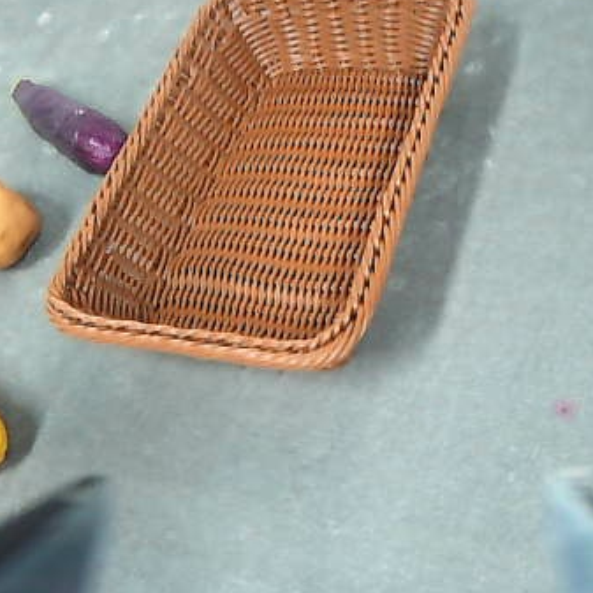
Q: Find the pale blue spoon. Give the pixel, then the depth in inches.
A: Pale blue spoon not visible
